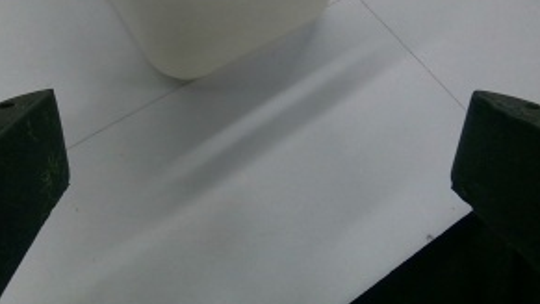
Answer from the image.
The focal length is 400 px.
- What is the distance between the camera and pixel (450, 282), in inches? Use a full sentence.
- The z-distance from the camera to pixel (450, 282) is 5.9 in.
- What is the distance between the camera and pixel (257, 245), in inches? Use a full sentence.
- The z-distance from the camera to pixel (257, 245) is 5.8 in.
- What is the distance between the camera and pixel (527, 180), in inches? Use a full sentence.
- The z-distance from the camera to pixel (527, 180) is 3.0 in.
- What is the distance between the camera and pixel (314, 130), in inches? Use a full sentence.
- The z-distance from the camera to pixel (314, 130) is 6.6 in.
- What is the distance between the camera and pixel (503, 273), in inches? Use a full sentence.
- The z-distance from the camera to pixel (503, 273) is 6.1 in.
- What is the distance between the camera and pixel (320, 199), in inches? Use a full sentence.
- The z-distance from the camera to pixel (320, 199) is 6.2 in.
